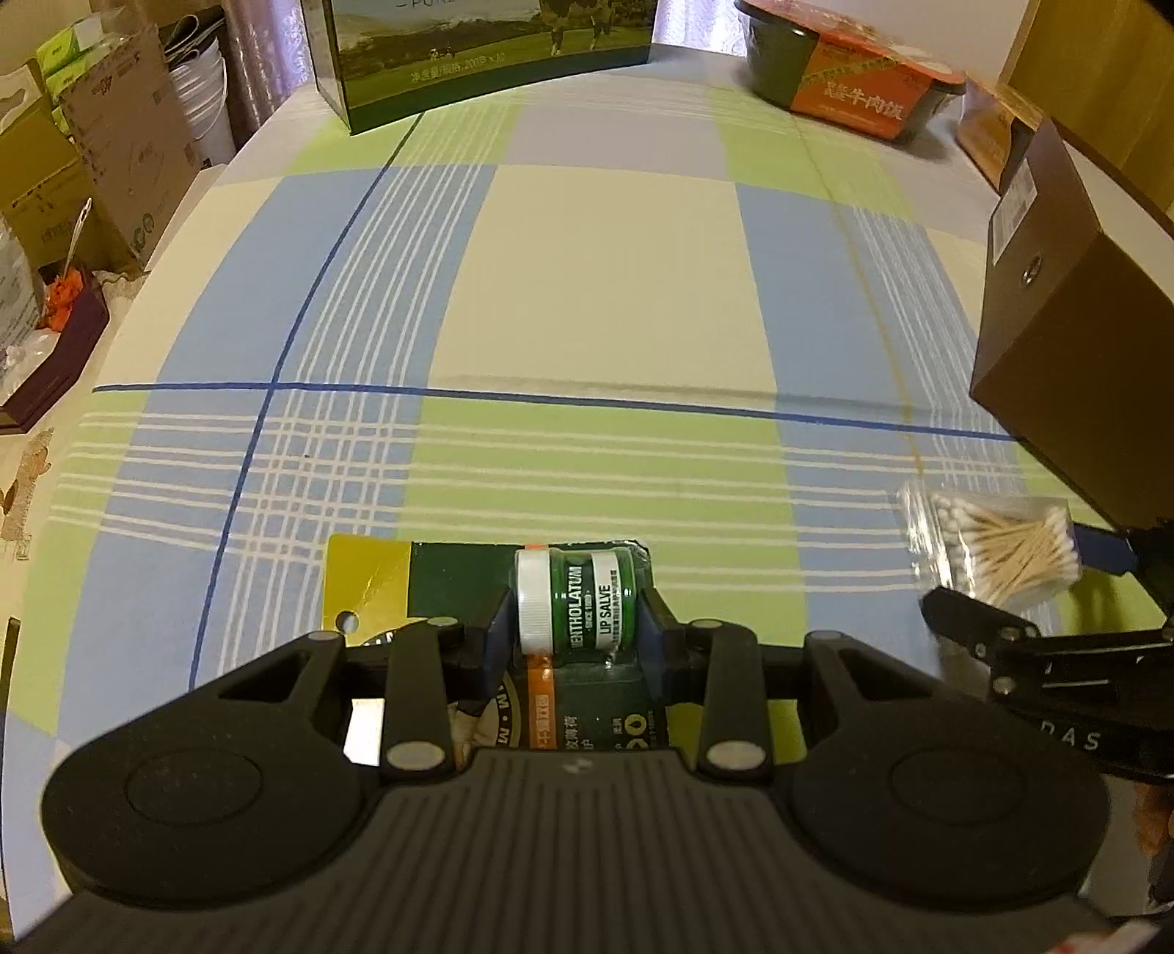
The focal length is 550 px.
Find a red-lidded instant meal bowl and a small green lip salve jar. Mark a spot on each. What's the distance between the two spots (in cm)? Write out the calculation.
Red-lidded instant meal bowl: at (825, 64), depth ≈ 30.5 cm
Small green lip salve jar: at (577, 597), depth ≈ 14.1 cm
Difference across the image ≈ 39.5 cm
Depth difference = 30.5 - 14.1 = 16.4 cm
Straight-line distance = sqrt(difference across the image^2 + depth difference^2) = sqrt(39.5^2 + 16.4^2) = 42.8 cm
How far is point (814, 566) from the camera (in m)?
0.188
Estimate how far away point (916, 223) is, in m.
0.303
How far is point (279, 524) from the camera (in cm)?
18.3
